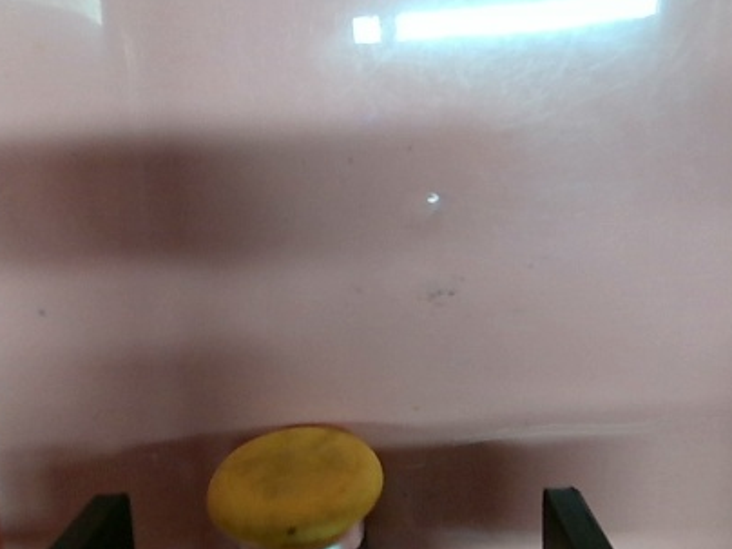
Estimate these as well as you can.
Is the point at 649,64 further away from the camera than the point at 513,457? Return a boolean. False
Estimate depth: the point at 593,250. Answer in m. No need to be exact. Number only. 0.16
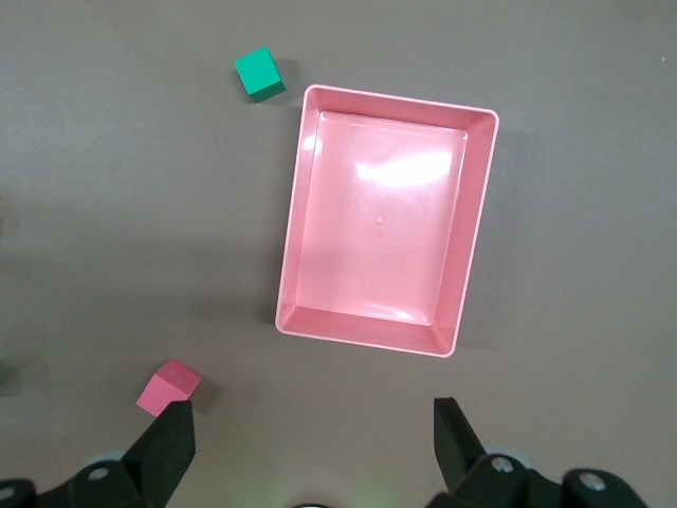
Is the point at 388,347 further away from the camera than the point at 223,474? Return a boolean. False
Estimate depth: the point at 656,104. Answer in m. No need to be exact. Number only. 0.58
